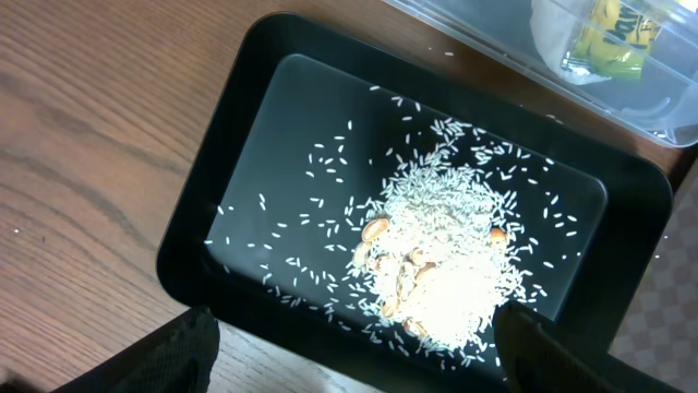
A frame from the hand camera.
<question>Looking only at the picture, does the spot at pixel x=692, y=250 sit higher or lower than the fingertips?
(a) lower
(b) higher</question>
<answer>b</answer>
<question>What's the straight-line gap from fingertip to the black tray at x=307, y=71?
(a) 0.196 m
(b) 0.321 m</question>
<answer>a</answer>
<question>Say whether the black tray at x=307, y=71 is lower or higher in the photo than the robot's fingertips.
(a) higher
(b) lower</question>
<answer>a</answer>
